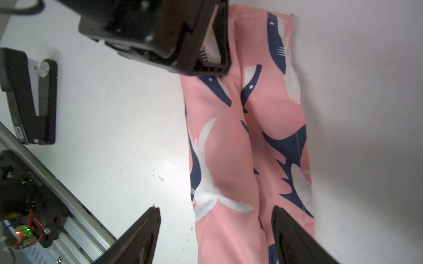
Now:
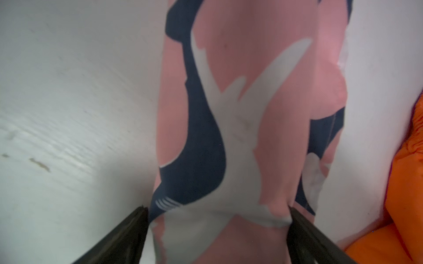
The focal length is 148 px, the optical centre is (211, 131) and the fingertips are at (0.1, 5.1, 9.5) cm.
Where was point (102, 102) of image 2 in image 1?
[175, 151]
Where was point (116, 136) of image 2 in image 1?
[182, 165]
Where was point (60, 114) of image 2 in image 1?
[164, 159]
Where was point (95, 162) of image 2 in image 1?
[176, 177]
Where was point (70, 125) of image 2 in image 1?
[167, 162]
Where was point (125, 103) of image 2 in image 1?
[183, 150]
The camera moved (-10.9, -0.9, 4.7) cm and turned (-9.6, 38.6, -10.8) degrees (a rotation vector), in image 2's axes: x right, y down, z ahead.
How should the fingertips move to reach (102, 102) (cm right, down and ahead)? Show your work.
In image 1: (175, 151)
Lens distortion: small
With the camera's turn undone = (175, 151) rotated by (9.6, -38.6, 10.8) degrees = (18, 105)
Parallax in x = 18 - 102 = -84 px
Pixels from centre = 18 - 211 = -193 px
Depth = (focal length × move right - pixels from centre × move ahead) / parallax = (148 × (-10.9) - (-193) × 4.7) / (-84) = (-1613.2 - (-907.1)) / (-84) = -706.1 / (-84) = 8.4 cm
Right of the camera = (x - centre x) × depth / focal length = (102 - 211) × 8.4 / 148 = -6.2 cm
Down from the camera = (y - centre y) × depth / focal length = (102 - 131) × 8.4 / 148 = -1.6 cm
From the fingertips = (right, down, depth) - fingertips = (-6.2, -1.6, 8.4) - (0.1, 5.1, 9.5) = (-6.3, -6.7, -1.1) cm
Between the fingers? no
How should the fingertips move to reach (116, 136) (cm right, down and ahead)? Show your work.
In image 1: (182, 165)
Lens distortion: small
With the camera's turn undone = (182, 165) rotated by (9.6, -38.6, 10.8) degrees = (32, 128)
Parallax in x = 32 - 116 = -84 px
Pixels from centre = 32 - 211 = -179 px
Depth = (focal length × move right - pixels from centre × move ahead) / parallax = (148 × (-10.9) - (-179) × 4.7) / (-84) = (-1613.2 - (-841.3)) / (-84) = -771.9 / (-84) = 9.2 cm
Right of the camera = (x - centre x) × depth / focal length = (116 - 211) × 9.2 / 148 = -5.9 cm
Down from the camera = (y - centre y) × depth / focal length = (136 - 131) × 9.2 / 148 = 0.3 cm
From the fingertips = (right, down, depth) - fingertips = (-5.9, 0.3, 9.2) - (0.1, 5.1, 9.5) = (-6.0, -4.8, -0.3) cm
Between the fingers? no
